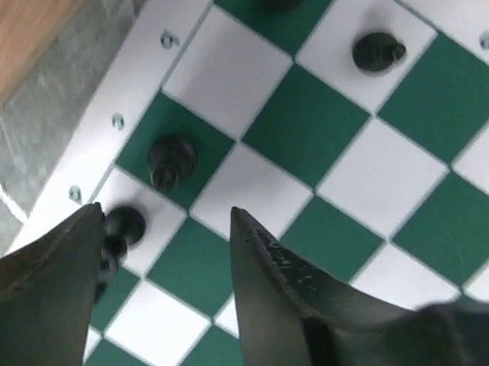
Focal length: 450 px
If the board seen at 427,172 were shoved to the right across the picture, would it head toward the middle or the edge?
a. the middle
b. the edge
b.
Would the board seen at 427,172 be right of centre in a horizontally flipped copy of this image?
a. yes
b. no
b.
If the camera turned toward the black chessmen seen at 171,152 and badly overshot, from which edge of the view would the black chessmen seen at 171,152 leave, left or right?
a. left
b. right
b.
